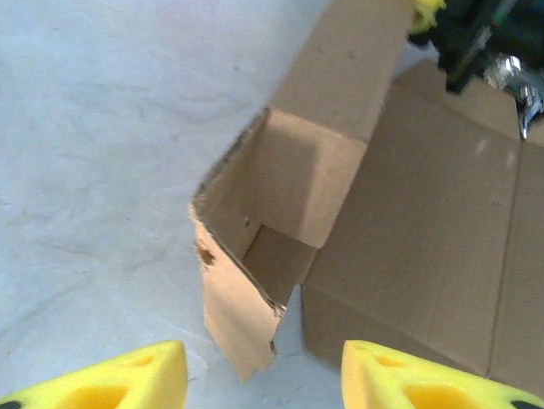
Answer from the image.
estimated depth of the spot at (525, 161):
421 mm
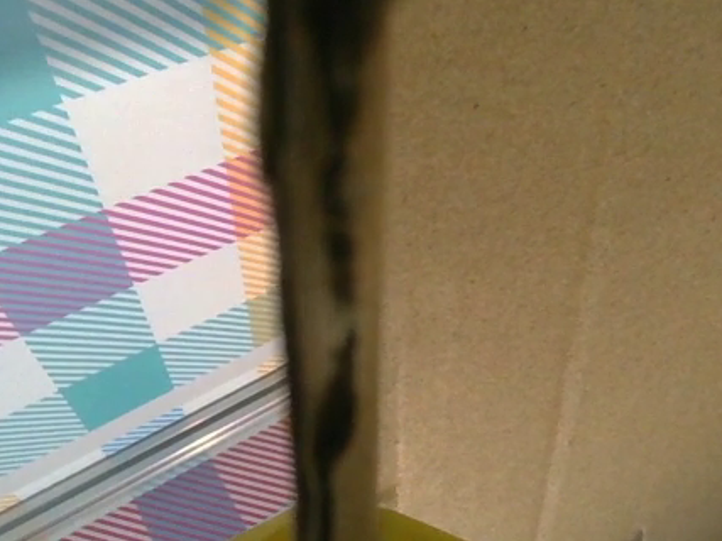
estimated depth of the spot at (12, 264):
420 mm
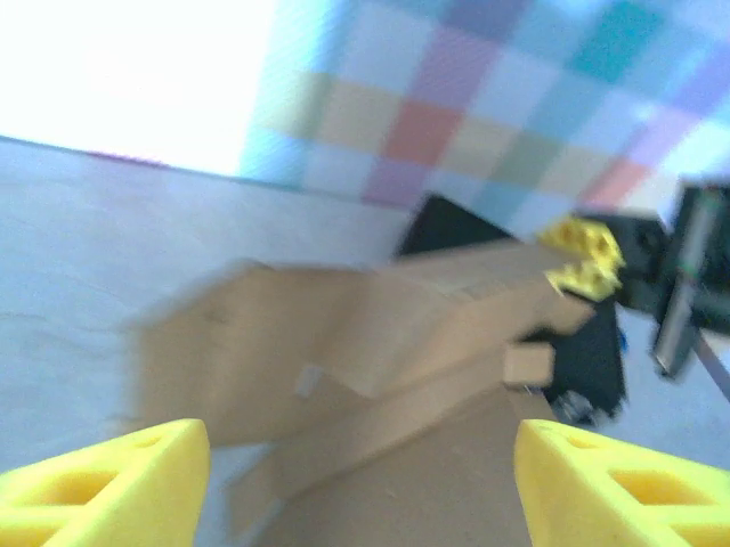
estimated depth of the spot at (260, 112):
529 mm
